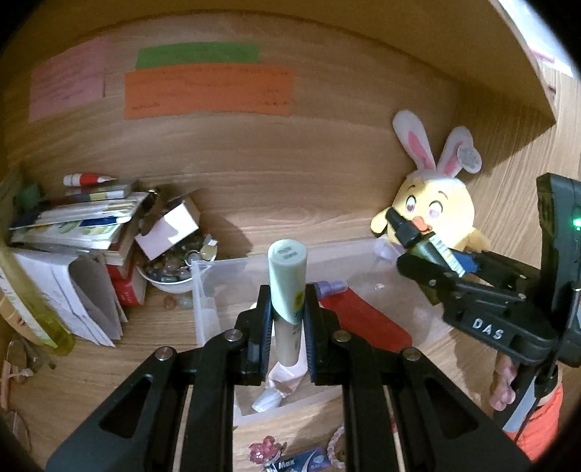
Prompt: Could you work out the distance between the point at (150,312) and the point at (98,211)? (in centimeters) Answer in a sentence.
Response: The distance from the point at (150,312) to the point at (98,211) is 14.5 cm.

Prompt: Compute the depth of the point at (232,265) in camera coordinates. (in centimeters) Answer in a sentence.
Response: In this image, the depth of the point at (232,265) is roughly 23.5 cm.

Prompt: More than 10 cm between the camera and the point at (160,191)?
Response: yes

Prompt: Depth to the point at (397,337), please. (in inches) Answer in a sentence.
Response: Measured from the camera, the point at (397,337) is 8.9 in away.

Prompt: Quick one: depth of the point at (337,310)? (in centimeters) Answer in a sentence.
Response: Seen from the camera, the point at (337,310) lies at a depth of 27.9 cm.

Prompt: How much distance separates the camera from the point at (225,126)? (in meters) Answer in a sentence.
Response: The point at (225,126) appears at a camera distance of 0.246 m.

